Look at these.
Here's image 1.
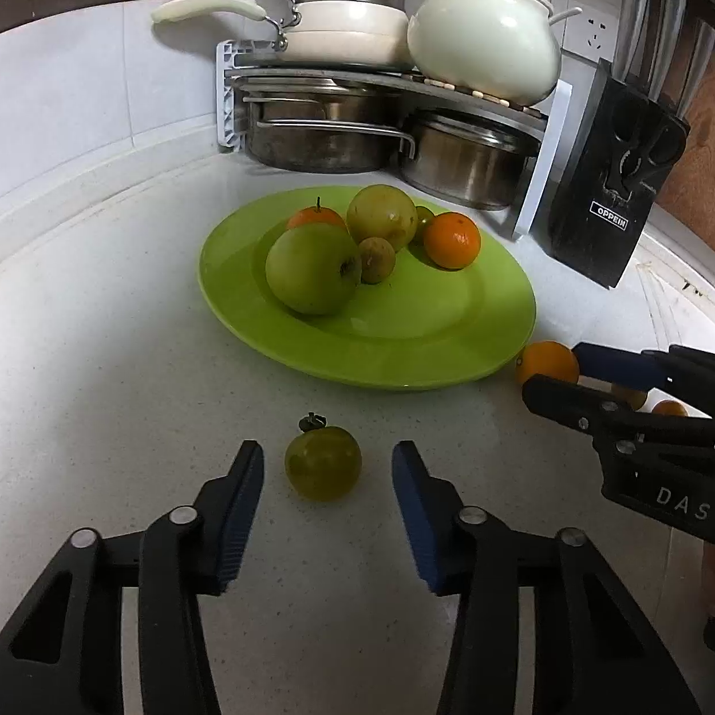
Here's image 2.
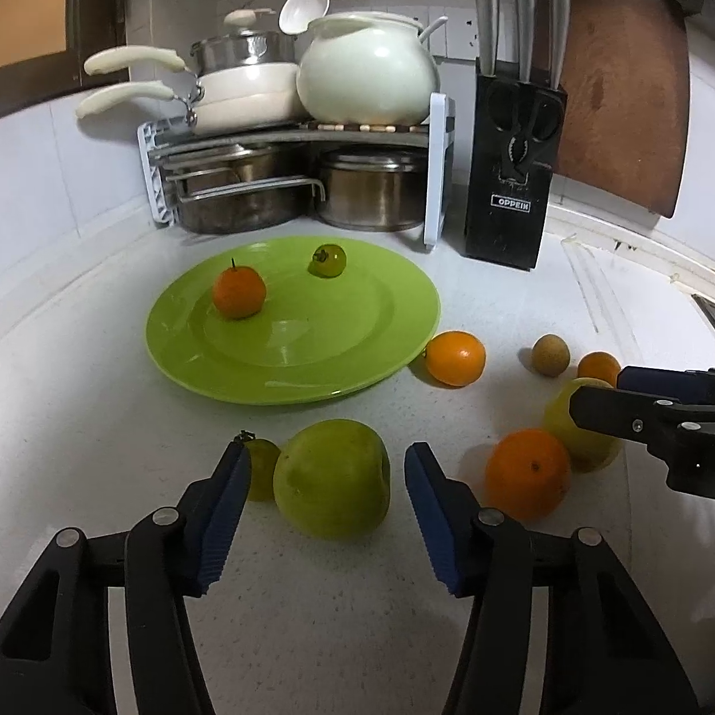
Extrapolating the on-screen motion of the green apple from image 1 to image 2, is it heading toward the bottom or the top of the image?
The bottom.
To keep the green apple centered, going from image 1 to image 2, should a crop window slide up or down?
Down.
